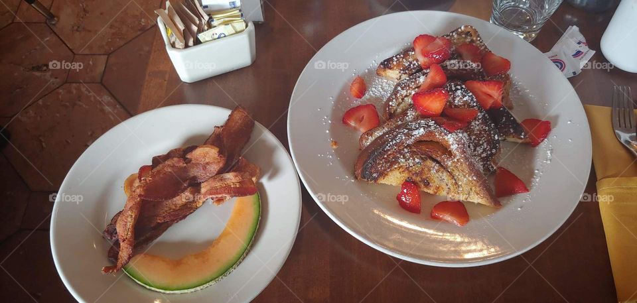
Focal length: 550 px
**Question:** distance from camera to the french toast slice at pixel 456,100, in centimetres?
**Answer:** It's roughly 51.1 cm from the lens.

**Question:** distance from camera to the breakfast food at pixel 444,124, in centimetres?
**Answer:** It's roughly 49.0 cm from the lens.

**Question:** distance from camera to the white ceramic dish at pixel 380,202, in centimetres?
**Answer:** It's roughly 49.2 cm from the lens.

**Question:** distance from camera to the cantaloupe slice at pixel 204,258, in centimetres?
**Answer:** It's roughly 45.5 cm from the lens.

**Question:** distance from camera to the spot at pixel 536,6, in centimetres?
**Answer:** It's roughly 62.3 cm from the lens.

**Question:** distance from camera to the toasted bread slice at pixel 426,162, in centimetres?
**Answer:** It's roughly 49.4 cm from the lens.

